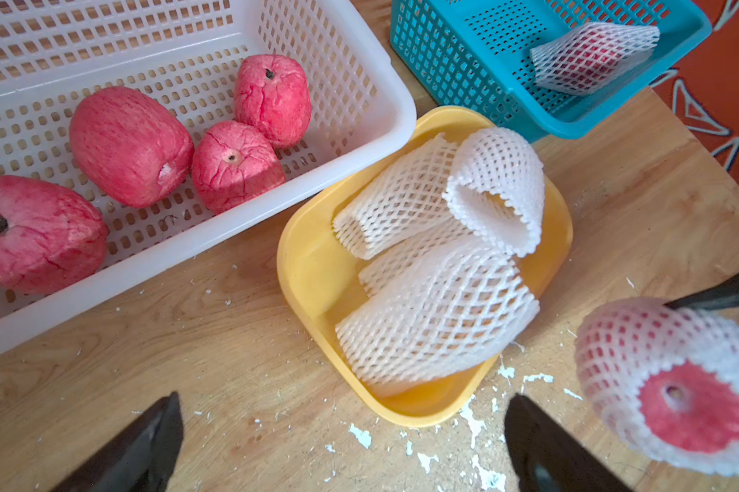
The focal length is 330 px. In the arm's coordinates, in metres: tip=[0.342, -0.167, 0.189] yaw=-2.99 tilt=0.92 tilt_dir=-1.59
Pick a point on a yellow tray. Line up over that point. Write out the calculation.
Yellow tray: pixel (317, 270)
Spot straight below the gripper: (297, 396)
Gap right in the image ≈ 0.012 m
Gap up in the image ≈ 0.092 m
Image right, in the arm's axes = (cos(yaw), sin(yaw)) = (cos(-2.99), sin(-2.99)) = (-0.989, -0.151)
Image up, in the arm's axes = (-sin(yaw), cos(yaw)) = (0.151, -0.989)
Move = gap right * image right + gap up * image up = 0.012 * (-0.989, -0.151) + 0.092 * (0.151, -0.989) = (0.002, -0.093) m
Goal = tip + move = (0.342, -0.167) + (0.002, -0.093) = (0.344, -0.260) m
Length of the move = sqrt(0.002^2 + (-0.093)^2) = 0.093 m
Lined up already (within 0.02 m)? 0.093 >= 0.02, so no
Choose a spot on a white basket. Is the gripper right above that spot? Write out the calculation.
White basket: pixel (5, 33)
Spot straight below the gripper: (297, 396)
Gap right in the image ≈ -0.248 m
Gap up in the image ≈ 0.245 m
Image right, in the arm's axes = (cos(yaw), sin(yaw)) = (cos(-2.99), sin(-2.99)) = (-0.989, -0.151)
Image up, in the arm's axes = (-sin(yaw), cos(yaw)) = (0.151, -0.989)
Move = gap right * image right + gap up * image up = -0.248 * (-0.989, -0.151) + 0.245 * (0.151, -0.989) = (0.282, -0.205) m
Goal = tip + move = (0.342, -0.167) + (0.282, -0.205) = (0.624, -0.372) m
Length of the move = sqrt(0.282^2 + (-0.205)^2) = 0.349 m
Lined up (within 0.02 m)? 0.349 >= 0.02, so no
